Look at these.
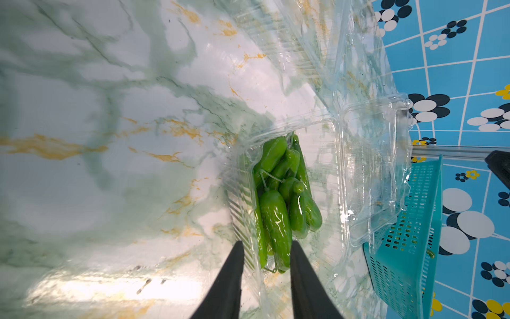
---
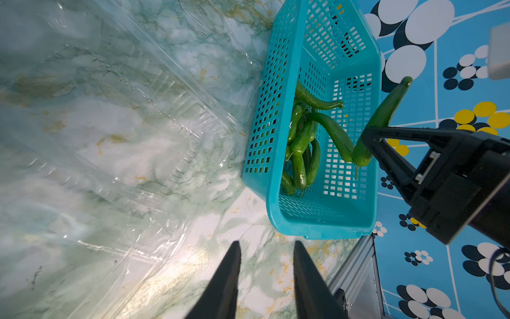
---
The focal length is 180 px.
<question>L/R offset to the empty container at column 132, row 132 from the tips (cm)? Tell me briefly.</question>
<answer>That's 12.9 centimetres left.</answer>
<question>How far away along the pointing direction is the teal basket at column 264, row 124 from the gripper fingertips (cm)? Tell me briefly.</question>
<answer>15.0 centimetres along the approach axis.</answer>
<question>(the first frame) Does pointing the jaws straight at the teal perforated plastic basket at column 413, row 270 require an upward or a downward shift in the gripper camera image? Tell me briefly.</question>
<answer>Direction: down.</answer>
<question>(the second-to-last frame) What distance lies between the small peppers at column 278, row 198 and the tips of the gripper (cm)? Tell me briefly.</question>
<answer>The gap is 6.5 centimetres.</answer>
